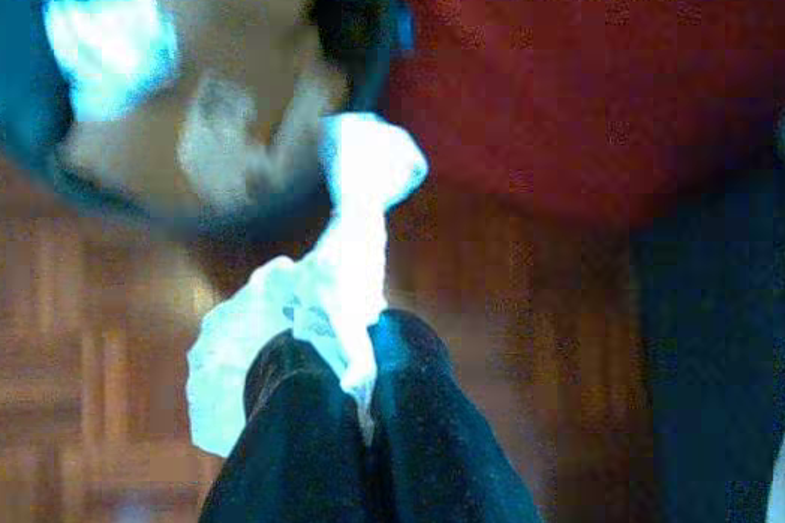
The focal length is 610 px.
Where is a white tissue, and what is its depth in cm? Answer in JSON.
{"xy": [113, 42], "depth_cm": 46.1}
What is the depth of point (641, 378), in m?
0.646
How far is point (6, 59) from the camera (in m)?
0.411
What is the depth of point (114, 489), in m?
0.641
